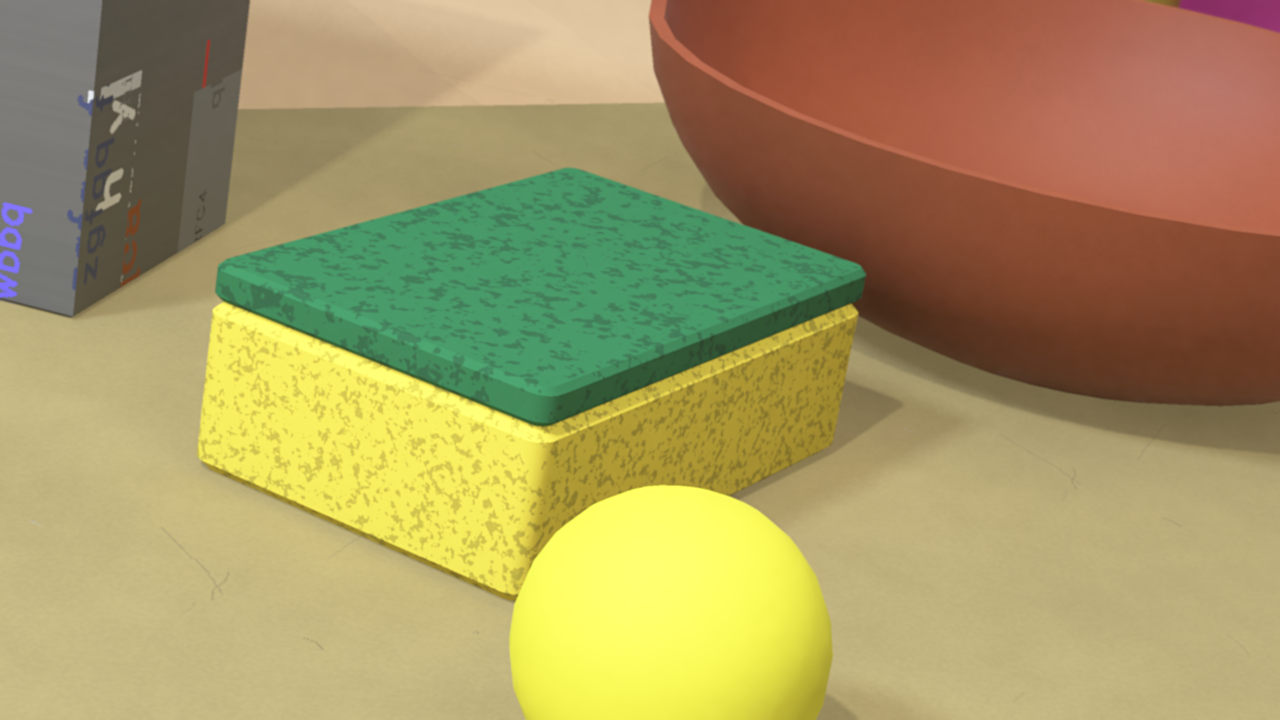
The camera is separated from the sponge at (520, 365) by 14.8 inches.
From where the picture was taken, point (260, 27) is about 26.2 inches away.
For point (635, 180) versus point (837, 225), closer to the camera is point (837, 225).
